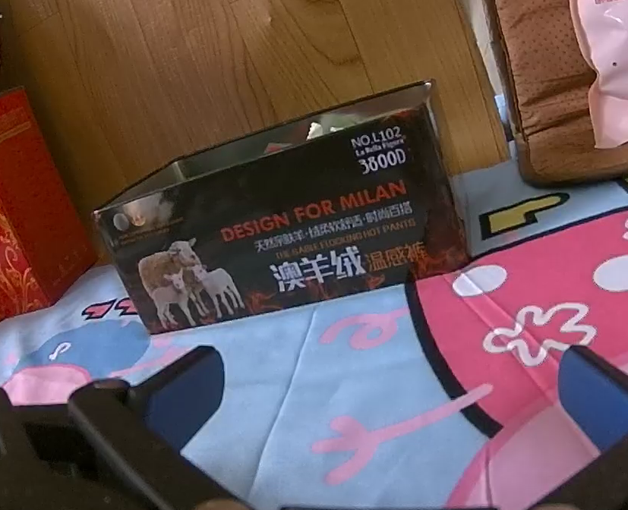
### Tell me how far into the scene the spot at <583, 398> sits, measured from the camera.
10.9 centimeters

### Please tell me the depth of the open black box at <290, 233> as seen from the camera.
28.9 centimeters

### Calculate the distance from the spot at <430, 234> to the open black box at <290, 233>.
7.1 centimeters

